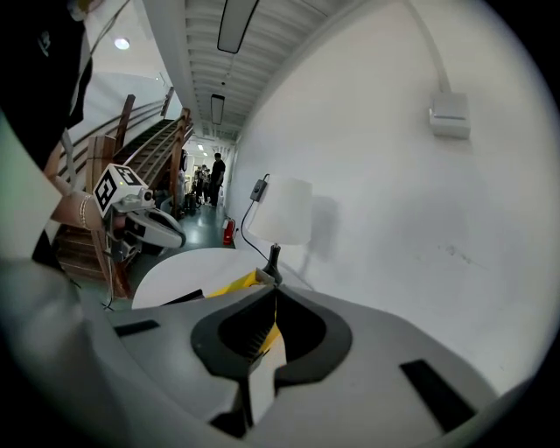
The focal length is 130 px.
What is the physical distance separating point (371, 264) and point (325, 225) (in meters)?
0.204

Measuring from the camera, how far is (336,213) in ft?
1.355

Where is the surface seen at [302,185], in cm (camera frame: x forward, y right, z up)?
(34.1, 6.5, 9.5)

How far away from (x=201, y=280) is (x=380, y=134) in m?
0.705

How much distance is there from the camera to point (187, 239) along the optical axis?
1916 millimetres

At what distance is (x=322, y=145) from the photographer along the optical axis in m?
0.476

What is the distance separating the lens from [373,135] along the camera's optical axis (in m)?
0.289

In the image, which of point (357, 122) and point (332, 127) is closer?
point (357, 122)

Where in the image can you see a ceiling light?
(235,21)

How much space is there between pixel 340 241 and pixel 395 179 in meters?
0.233

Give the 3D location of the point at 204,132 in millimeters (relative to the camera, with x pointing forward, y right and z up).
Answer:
(3249, -2226, 2673)

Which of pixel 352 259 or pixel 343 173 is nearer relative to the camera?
pixel 352 259

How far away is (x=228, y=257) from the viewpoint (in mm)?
556

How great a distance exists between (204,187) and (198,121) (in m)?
2.023

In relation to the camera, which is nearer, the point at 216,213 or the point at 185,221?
the point at 185,221

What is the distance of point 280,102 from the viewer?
0.878 meters

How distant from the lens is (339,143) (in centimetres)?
40.3

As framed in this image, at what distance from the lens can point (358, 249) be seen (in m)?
0.333
